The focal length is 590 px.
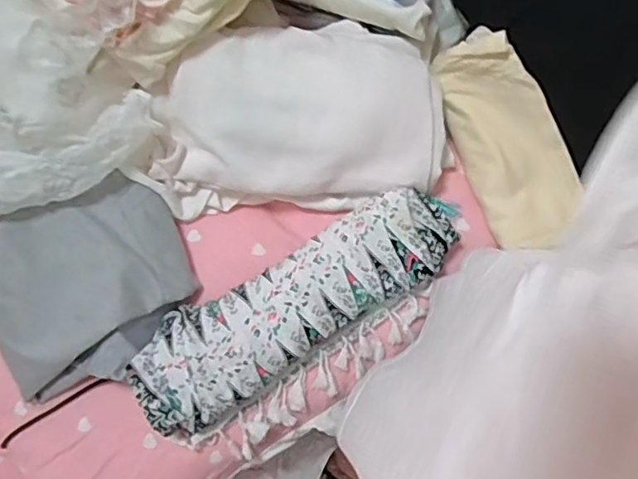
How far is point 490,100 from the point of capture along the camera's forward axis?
23.34 inches

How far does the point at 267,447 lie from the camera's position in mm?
592

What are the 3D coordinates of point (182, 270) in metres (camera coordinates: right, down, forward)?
(-0.134, 0.030, 0.578)

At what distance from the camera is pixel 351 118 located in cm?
56.6

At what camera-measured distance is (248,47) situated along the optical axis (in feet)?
1.806

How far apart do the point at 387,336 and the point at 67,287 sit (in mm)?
306

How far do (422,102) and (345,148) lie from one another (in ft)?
0.293

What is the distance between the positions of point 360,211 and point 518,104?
19.1 cm

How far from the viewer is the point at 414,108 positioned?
1.876 ft

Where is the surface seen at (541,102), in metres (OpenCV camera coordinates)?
(0.218, -0.134, 0.578)

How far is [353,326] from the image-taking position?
0.582 meters

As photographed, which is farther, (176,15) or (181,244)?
(181,244)

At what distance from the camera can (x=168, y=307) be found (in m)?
0.557

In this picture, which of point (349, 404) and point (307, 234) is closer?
point (349, 404)

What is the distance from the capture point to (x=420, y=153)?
57.3 cm

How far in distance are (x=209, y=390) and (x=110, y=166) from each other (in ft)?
0.732

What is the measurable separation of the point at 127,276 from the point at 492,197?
1.200ft

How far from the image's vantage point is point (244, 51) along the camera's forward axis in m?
0.550

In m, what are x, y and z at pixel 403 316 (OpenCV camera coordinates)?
(0.084, 0.077, 0.583)
